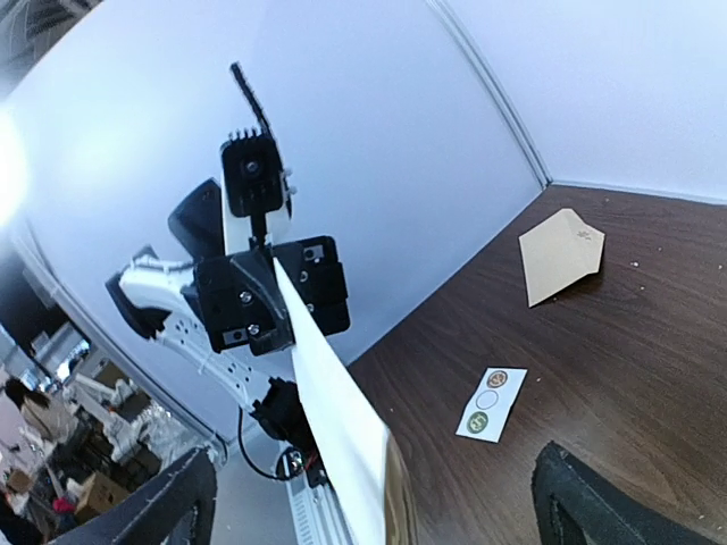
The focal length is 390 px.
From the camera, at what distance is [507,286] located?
2.169 ft

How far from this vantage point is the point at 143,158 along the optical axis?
2.052 ft

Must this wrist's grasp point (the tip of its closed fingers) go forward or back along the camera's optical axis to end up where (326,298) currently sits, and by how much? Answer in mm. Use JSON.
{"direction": "forward", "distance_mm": 173}

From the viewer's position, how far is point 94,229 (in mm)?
622

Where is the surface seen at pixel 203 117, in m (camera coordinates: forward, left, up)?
(0.646, 0.311, 0.288)

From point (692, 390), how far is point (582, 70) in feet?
1.810

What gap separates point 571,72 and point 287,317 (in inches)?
27.42

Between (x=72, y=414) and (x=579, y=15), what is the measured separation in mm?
3812

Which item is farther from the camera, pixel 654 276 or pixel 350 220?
pixel 350 220

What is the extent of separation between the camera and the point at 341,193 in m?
0.761

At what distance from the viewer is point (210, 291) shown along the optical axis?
234 millimetres

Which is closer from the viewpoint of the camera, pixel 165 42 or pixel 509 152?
pixel 165 42

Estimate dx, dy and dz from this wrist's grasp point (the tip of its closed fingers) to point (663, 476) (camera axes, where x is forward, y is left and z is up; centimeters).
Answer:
(16.6, -28.4, -14.5)

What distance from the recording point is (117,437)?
3.607 ft

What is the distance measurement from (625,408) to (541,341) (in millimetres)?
177

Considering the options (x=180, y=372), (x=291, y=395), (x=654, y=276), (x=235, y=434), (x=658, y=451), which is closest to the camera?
(x=658, y=451)

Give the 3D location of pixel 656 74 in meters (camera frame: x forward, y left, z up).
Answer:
(0.426, -0.443, 0.302)

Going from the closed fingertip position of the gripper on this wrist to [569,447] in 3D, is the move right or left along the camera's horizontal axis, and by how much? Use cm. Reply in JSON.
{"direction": "right", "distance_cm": 22.3}

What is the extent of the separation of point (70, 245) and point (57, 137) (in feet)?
0.719

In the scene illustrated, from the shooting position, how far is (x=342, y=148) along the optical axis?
0.741 meters

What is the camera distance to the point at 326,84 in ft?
2.306

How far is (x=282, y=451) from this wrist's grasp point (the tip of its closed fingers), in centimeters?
67.0

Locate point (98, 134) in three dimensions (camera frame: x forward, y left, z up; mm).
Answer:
(584, 519, 260)

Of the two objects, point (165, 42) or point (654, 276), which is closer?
point (654, 276)

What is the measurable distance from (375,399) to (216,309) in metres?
0.468

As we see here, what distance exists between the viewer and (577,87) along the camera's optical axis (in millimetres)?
597

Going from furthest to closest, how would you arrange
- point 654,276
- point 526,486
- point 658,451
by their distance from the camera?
point 654,276
point 526,486
point 658,451
